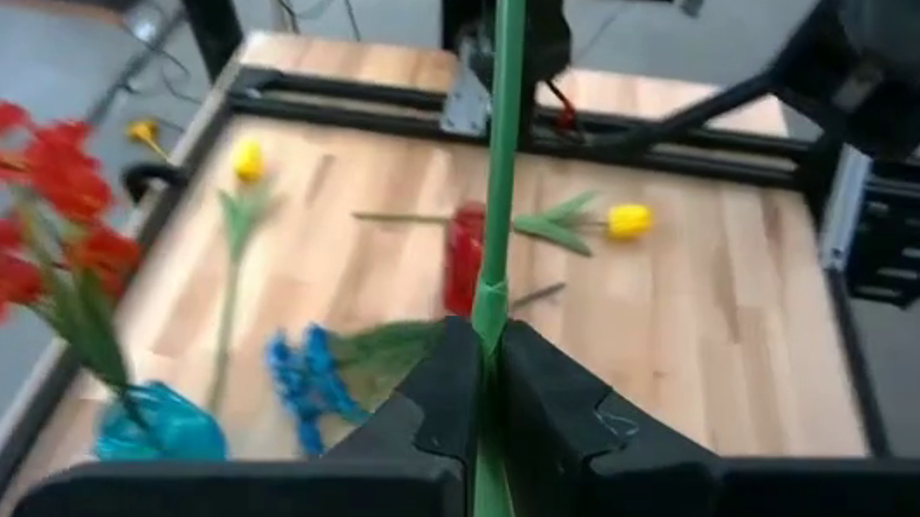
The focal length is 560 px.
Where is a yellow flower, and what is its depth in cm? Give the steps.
Location: (629, 215)
Edges: (608, 222), (651, 222)
Size in pixels = 651 - 608 = 43 px
True size ≈ 4.6 cm
Depth = focal length · true size / size in pixels = 560 · 4.6 / 43 = 59.9 cm
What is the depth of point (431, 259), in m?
0.61
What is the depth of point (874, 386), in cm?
52.7
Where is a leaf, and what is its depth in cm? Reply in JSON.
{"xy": [532, 224], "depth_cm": 62.8}
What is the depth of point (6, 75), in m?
2.07
